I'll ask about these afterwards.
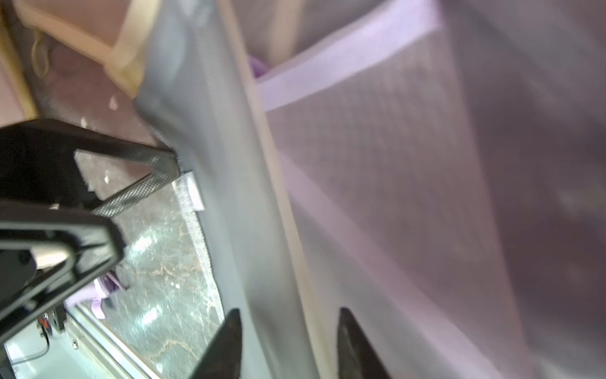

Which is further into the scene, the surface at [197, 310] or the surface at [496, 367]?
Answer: The surface at [197, 310] lies farther out.
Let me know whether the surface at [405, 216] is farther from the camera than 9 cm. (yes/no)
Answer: yes
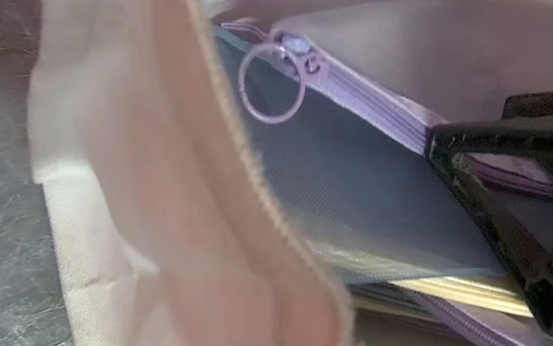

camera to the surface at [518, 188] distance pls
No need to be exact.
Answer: 17 cm, roughly.
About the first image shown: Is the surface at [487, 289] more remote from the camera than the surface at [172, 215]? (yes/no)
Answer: no
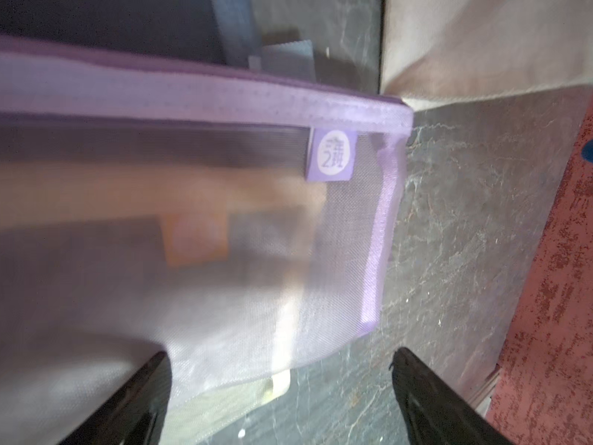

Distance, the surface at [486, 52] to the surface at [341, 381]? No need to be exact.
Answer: ~20 cm
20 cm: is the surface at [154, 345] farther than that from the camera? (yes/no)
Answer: no
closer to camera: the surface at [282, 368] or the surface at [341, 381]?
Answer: That would be the surface at [282, 368].
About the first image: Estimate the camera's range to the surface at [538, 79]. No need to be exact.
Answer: Its depth is about 8 cm.
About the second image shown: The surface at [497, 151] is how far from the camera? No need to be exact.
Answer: The camera is 15 cm from the surface at [497, 151].
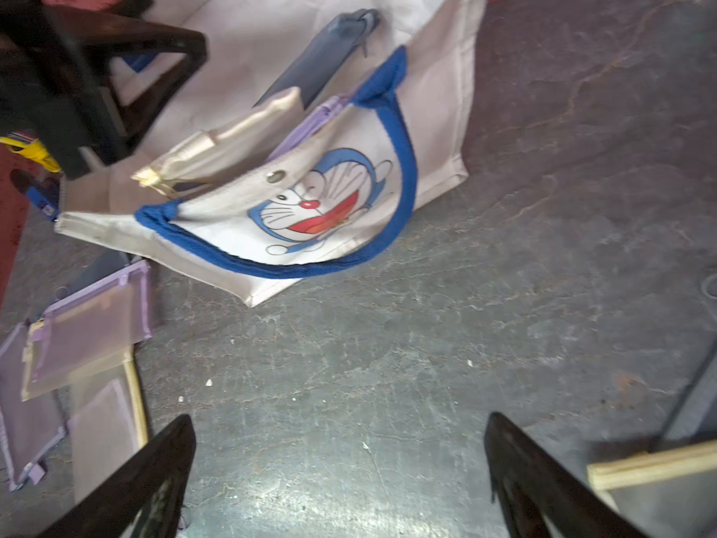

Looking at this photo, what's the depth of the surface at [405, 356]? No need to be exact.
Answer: That's 34 cm.
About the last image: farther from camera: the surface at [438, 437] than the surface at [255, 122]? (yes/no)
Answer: yes
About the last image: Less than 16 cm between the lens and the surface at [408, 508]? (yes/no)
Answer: no
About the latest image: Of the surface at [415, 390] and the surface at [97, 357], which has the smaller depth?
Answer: The surface at [415, 390], it seems.
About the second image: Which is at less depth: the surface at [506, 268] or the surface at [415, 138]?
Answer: The surface at [506, 268] is in front.
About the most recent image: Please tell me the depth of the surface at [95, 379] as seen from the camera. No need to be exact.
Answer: Its depth is about 43 cm.
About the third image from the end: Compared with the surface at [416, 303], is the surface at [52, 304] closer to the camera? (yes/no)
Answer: no
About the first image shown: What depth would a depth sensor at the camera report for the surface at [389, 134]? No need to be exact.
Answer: Approximately 10 cm.
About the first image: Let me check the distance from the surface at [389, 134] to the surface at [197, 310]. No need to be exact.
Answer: roughly 18 cm
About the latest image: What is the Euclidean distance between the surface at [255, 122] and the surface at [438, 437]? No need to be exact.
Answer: Looks like 32 cm.
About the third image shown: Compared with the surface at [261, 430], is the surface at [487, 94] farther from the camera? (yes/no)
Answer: no
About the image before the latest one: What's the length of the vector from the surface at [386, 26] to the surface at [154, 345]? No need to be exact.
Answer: I get 16 cm.
